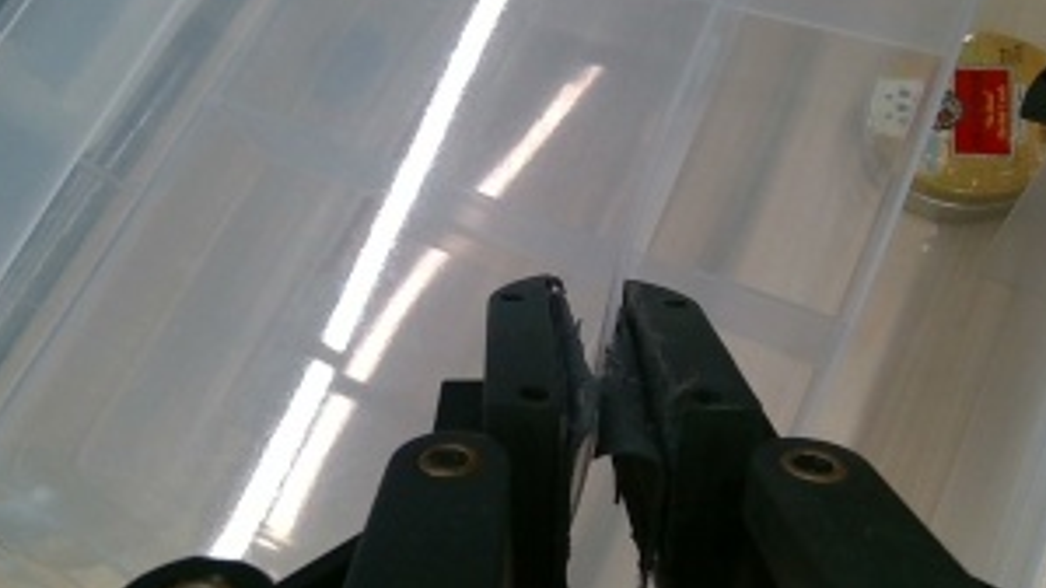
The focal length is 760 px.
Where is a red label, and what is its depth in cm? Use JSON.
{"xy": [981, 85], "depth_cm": 28.1}
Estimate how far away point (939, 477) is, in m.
0.26
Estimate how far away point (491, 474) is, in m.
0.07
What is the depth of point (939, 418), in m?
0.27
